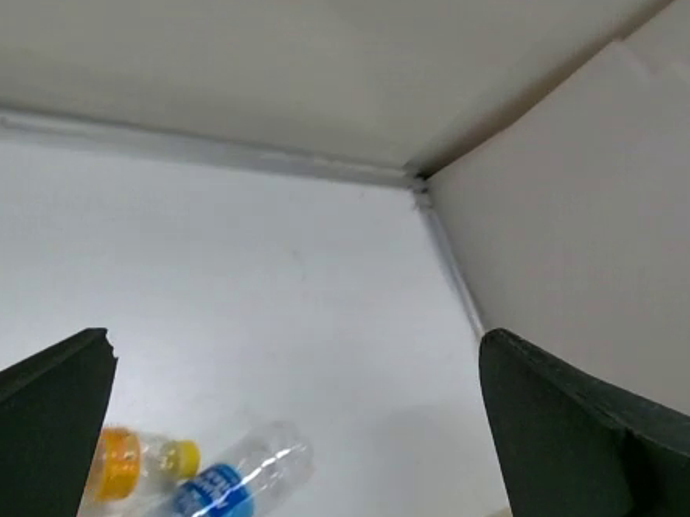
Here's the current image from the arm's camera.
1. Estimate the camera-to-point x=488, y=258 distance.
about 946 mm
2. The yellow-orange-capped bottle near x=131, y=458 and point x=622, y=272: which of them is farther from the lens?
point x=622, y=272
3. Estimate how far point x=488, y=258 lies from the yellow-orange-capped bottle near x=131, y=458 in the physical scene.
about 642 mm
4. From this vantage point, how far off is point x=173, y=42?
about 606 mm
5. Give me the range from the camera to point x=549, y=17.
about 767 mm
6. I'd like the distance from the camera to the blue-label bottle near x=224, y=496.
about 476 mm
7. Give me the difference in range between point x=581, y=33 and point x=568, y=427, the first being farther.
about 718 mm
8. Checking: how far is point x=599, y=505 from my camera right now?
about 87 mm
